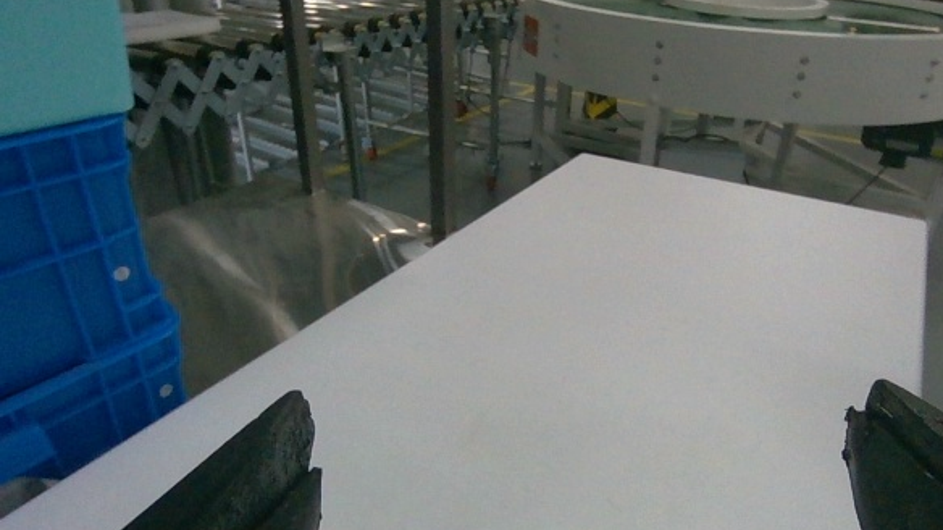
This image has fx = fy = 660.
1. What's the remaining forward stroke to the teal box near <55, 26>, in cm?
32.3 cm
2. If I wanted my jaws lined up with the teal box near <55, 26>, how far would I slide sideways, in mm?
Left by 283 mm
